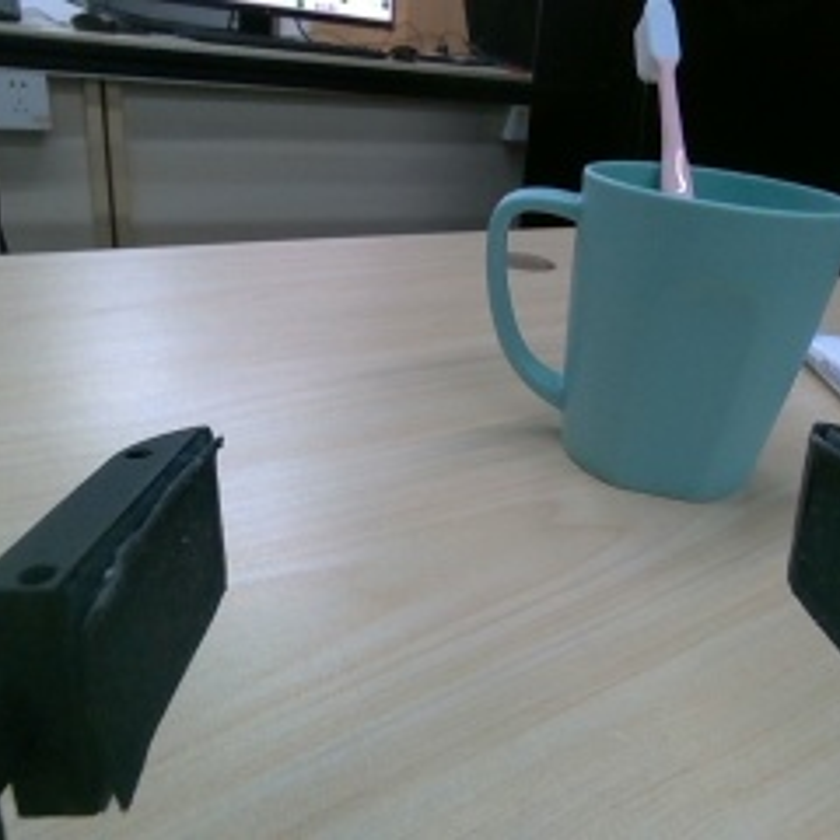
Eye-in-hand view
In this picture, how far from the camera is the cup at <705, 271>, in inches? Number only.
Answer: 8.6
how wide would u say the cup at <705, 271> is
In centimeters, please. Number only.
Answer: 10.9
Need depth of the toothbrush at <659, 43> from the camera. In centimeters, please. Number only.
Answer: 28.7
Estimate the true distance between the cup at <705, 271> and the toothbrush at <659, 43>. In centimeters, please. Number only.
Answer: 12.1
